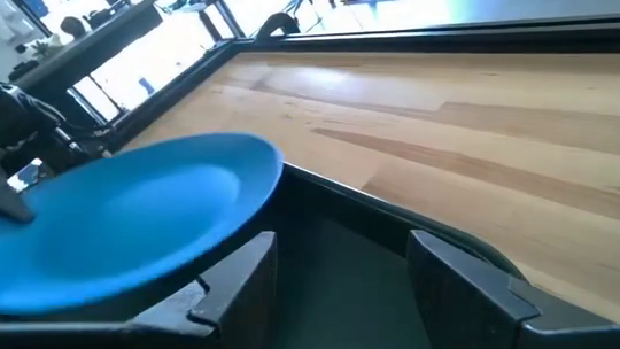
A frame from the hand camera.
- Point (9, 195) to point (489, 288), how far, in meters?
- Approximately 0.376 meters.
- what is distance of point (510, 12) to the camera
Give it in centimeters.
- Approximately 206.4 centimeters.
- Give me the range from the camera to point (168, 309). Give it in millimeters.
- Approximately 62 millimeters.
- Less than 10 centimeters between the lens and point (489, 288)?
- Yes.
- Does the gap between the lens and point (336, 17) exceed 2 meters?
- Yes.
